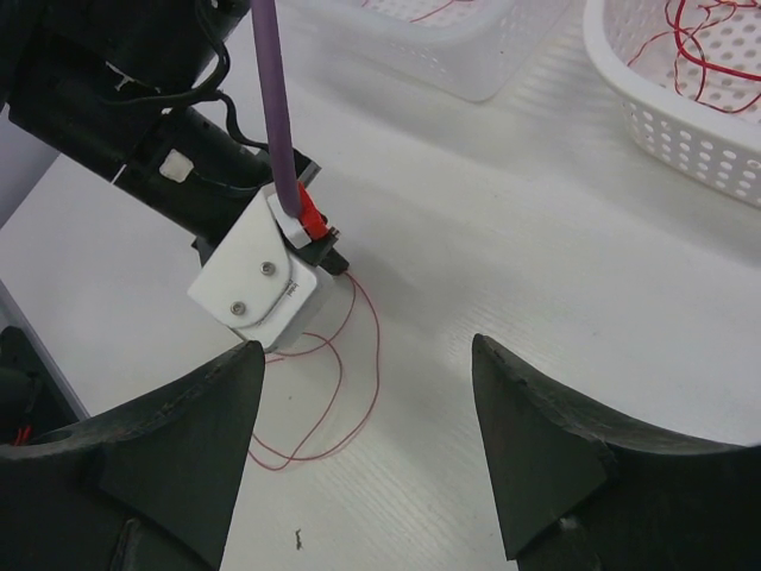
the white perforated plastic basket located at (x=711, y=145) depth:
22.8 centimetres
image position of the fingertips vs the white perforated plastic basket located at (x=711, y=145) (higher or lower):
lower
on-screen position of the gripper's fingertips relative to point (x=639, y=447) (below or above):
above
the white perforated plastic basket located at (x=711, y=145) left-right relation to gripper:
right
